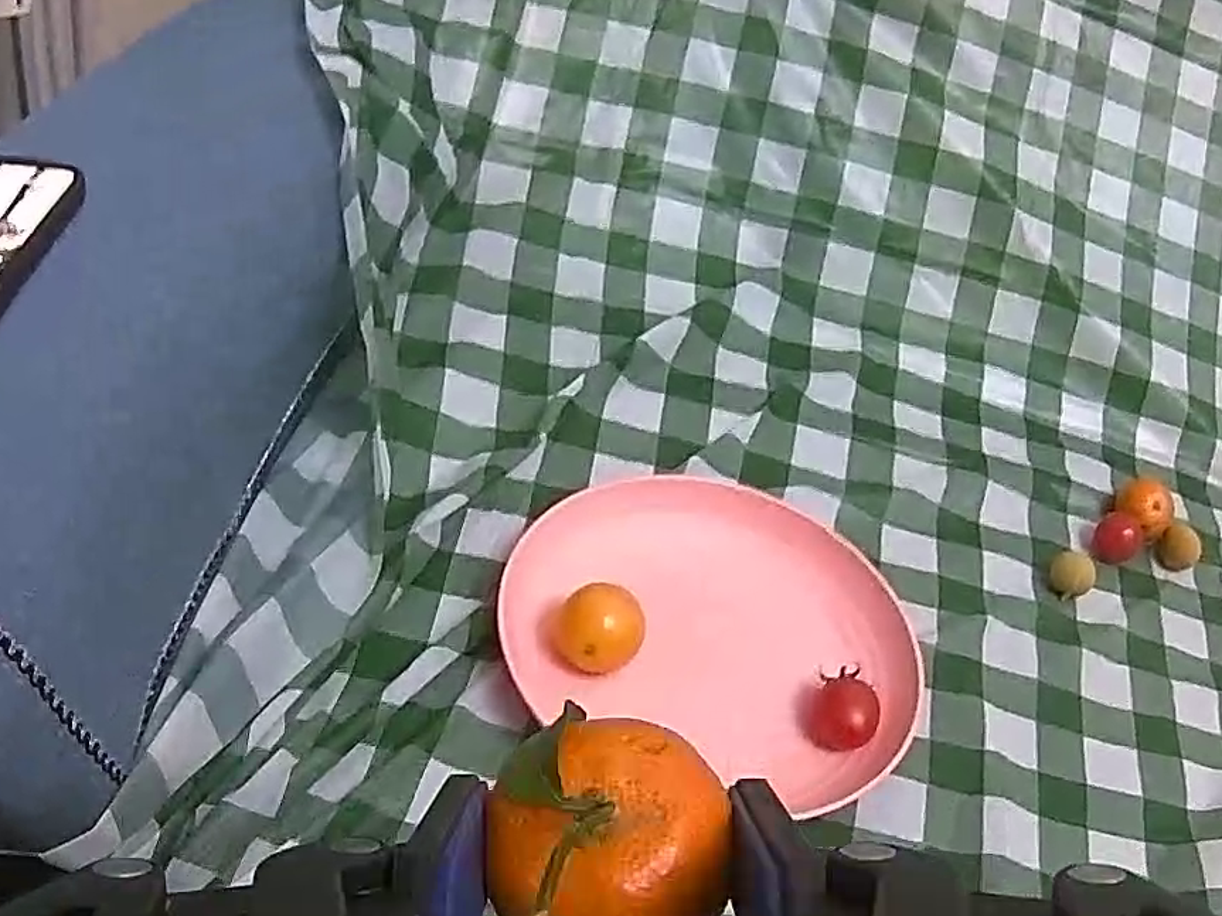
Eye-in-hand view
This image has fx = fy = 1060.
Q: With the gripper at the image centre, which of its sides is less likely to bump the green checked cloth at pixel (1066, 166), right or left?
(A) left (B) right
A: A
Q: If you stood where the camera is, facing the same way, which way, right or left, would you turn your head to look straight at the blue cushion at pixel (47, 507)?
(A) right (B) left
A: B
Q: If this photo were printed across a two-page spread, which page would the red cherry tomato at pixel (844, 711) be on, left or right?
(A) right (B) left
A: A
Q: Which arrow key, left or right, moves a cursor on this image from the small orange fruit at pixel (599, 626) toward the red cherry tomato at pixel (844, 711)?
(A) right (B) left
A: A
Q: The green checked cloth at pixel (1066, 166) would end up on which side, left or right, if the picture were turned through 180°?
(A) right (B) left
A: B
